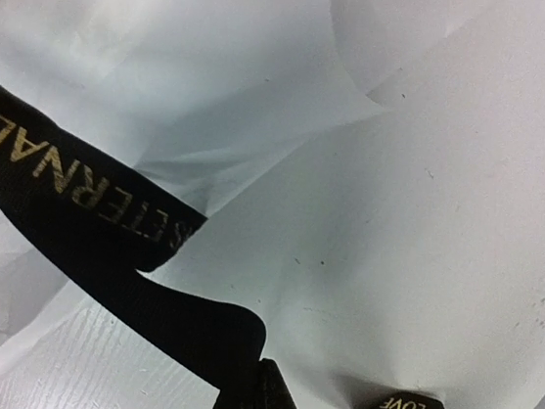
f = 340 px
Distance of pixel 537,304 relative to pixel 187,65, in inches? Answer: 11.2 in
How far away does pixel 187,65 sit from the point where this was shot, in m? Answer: 0.122 m
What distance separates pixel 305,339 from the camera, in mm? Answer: 158 mm
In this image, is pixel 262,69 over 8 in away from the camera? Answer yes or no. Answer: no
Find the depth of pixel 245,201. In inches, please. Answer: 5.4 in
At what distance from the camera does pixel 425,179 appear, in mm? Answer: 154 mm
